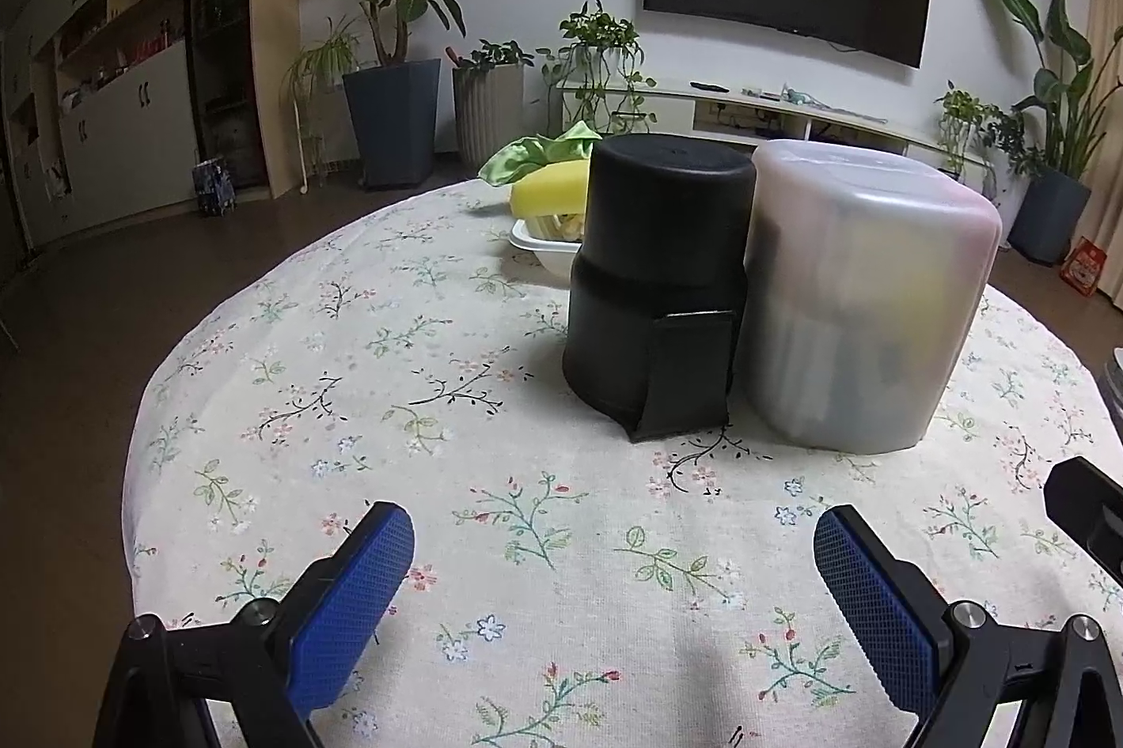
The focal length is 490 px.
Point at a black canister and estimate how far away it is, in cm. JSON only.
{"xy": [656, 277], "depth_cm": 18.7}
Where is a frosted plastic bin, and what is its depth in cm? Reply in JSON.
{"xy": [872, 251], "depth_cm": 15.5}
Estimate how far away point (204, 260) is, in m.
1.376
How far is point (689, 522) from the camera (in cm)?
18.0
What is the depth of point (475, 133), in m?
1.677
